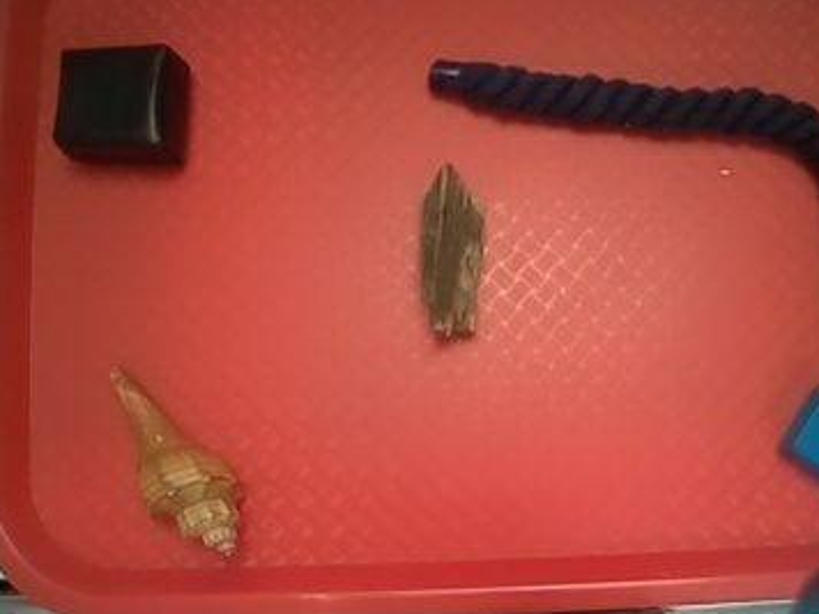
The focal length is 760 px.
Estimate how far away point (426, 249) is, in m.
0.286
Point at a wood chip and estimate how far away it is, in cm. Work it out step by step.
Location: (454, 254)
Edge pixels: (453, 166), (453, 336)
Size in pixels = 336 − 166 = 170 px
Actual size ≈ 6.4 cm
Distance from the camera = focal length × actual size / size in pixels = 760 × 6.4 / 170 = 28.6 cm
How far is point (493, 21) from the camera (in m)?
0.296
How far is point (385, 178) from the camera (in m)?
0.290
